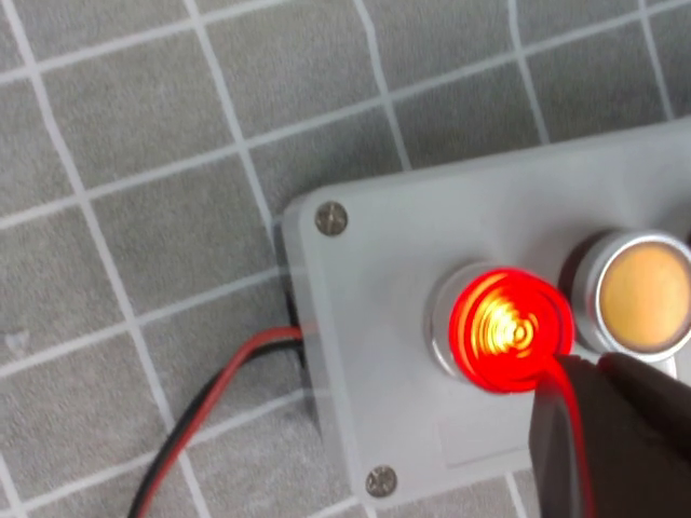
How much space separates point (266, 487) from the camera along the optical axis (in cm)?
20.4

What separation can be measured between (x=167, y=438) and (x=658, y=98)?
19.3 cm

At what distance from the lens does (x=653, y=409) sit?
0.308 feet

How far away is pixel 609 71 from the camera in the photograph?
0.219 metres

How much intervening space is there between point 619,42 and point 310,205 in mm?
144

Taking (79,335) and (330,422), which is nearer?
(330,422)

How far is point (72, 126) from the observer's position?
19.0 cm

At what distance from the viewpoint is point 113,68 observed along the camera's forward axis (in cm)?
19.1

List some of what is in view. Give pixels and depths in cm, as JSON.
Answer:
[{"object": "lit button", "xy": [507, 329], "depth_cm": 12.8}]

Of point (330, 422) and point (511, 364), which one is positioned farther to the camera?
point (330, 422)

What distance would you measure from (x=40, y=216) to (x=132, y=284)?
0.104 feet

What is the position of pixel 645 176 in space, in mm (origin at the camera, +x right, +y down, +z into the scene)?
(68, -20, 148)

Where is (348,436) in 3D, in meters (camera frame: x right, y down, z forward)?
(0.002, 0.037, 0.141)

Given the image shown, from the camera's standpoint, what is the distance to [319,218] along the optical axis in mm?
136

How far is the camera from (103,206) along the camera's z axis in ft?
0.630

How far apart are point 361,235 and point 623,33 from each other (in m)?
0.140

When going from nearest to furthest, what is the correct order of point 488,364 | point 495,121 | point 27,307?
point 488,364
point 27,307
point 495,121

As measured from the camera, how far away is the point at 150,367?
0.196m
